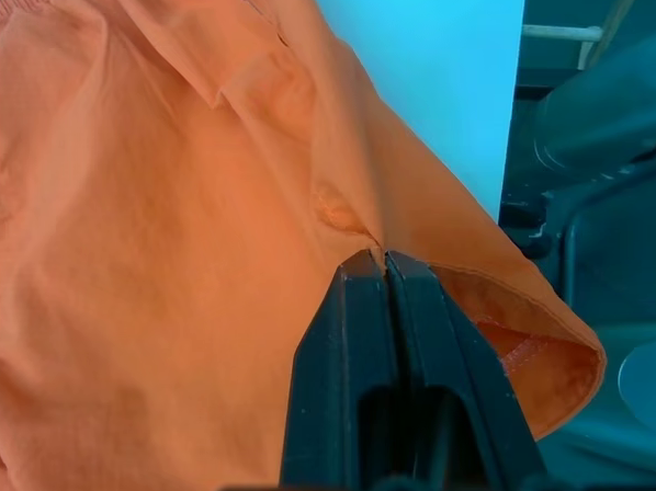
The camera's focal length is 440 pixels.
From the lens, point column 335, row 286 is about 79 millimetres away.
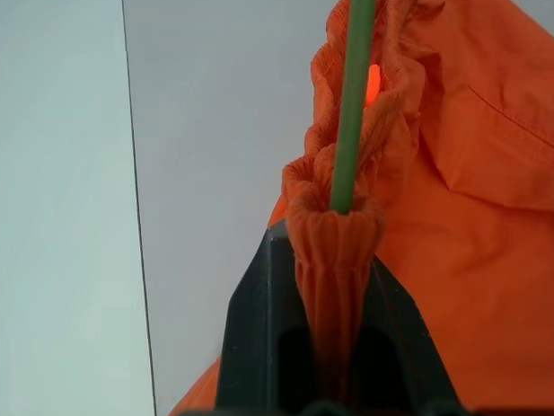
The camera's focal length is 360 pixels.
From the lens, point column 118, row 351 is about 288 millimetres away.
